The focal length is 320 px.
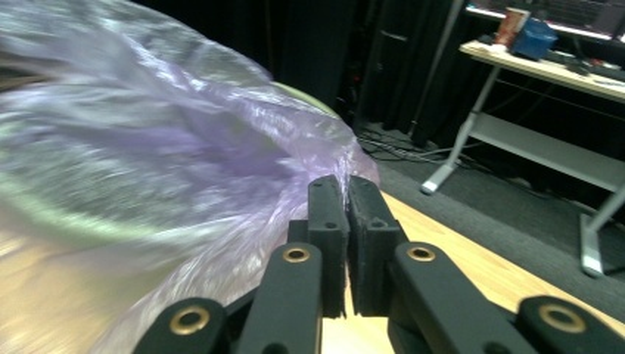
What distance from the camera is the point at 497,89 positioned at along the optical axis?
1.760 meters

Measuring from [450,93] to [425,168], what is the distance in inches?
18.98

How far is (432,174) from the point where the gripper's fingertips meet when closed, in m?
1.879

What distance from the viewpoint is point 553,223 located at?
1652 millimetres

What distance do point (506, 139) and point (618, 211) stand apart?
2.231 ft

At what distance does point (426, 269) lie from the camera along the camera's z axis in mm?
62

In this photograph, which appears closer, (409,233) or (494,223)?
(409,233)

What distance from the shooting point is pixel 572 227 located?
164.4 centimetres

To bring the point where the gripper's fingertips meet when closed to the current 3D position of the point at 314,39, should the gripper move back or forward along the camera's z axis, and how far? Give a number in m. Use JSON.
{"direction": "forward", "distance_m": 1.357}

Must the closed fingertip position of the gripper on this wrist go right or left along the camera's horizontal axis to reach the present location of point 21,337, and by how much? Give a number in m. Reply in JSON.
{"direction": "left", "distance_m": 0.244}

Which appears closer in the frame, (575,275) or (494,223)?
(575,275)

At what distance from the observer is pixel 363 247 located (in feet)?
0.255

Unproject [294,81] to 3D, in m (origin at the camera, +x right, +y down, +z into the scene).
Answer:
(-0.088, -0.474, 1.600)

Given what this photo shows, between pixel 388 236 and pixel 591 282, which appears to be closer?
pixel 388 236

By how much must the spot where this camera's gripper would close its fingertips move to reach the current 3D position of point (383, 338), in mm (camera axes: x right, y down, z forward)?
(64, 156, 208)

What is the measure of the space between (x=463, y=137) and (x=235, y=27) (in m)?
1.318

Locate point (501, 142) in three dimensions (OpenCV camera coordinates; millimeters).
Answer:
(1019, -185, 1708)

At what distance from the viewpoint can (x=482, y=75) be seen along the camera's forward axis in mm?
1771

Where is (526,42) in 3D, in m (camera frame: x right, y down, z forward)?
(0.843, -0.529, 1.246)

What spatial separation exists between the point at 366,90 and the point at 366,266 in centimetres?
159.9

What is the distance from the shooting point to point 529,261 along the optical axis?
1389mm

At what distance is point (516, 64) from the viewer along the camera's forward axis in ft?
4.004

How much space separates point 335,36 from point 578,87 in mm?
968

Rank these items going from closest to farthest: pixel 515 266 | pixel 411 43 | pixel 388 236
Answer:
1. pixel 388 236
2. pixel 515 266
3. pixel 411 43

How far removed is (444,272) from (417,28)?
209.5 centimetres

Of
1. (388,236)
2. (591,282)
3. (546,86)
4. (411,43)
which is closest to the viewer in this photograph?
(388,236)

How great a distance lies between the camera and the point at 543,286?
41.2 centimetres
